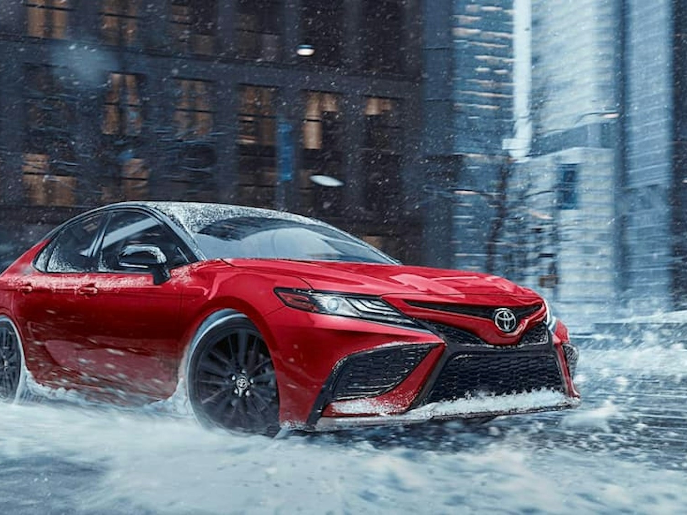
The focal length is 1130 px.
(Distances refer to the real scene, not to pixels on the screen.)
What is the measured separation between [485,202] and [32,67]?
14616mm

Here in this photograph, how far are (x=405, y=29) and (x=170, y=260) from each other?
3286 centimetres

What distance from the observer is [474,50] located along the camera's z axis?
39429mm

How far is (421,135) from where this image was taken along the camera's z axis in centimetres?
3734

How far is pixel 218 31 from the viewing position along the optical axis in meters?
35.1

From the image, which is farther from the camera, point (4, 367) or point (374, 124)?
point (374, 124)

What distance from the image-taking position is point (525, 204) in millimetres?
34801

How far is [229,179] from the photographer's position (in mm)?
34508

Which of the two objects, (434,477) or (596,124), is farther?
(596,124)

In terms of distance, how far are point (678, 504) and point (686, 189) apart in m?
28.0

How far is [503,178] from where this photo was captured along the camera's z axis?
35.6 metres

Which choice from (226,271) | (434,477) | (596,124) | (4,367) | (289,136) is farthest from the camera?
(596,124)

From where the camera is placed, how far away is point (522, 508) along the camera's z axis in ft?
12.6

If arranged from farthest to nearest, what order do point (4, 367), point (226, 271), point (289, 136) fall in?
1. point (289, 136)
2. point (4, 367)
3. point (226, 271)

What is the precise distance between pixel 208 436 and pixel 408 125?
32552 millimetres

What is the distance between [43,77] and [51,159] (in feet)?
8.14

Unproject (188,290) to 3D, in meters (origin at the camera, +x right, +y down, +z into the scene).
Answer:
(-0.74, 0.16, 5.38)

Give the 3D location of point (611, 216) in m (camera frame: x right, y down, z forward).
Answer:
(8.48, -1.30, 36.04)

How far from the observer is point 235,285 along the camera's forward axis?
16.8ft

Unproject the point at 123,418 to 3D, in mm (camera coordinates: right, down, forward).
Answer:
(-1169, 855, 5976)

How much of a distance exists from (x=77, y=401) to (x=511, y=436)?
7.65 ft

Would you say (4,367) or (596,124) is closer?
(4,367)

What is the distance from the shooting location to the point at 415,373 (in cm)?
477
